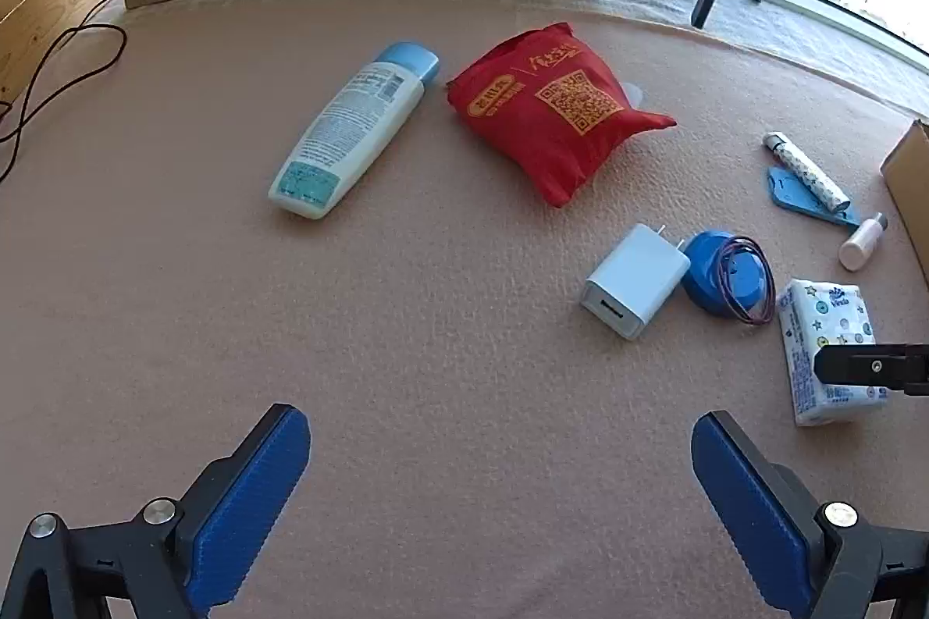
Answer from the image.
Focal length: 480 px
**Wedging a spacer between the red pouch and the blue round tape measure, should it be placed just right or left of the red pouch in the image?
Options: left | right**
right

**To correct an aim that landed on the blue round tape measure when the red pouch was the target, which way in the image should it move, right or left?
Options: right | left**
left

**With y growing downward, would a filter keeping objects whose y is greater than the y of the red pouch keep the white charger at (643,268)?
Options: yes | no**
yes

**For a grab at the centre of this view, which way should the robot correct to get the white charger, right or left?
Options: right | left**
right

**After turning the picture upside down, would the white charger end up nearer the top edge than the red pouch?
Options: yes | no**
yes

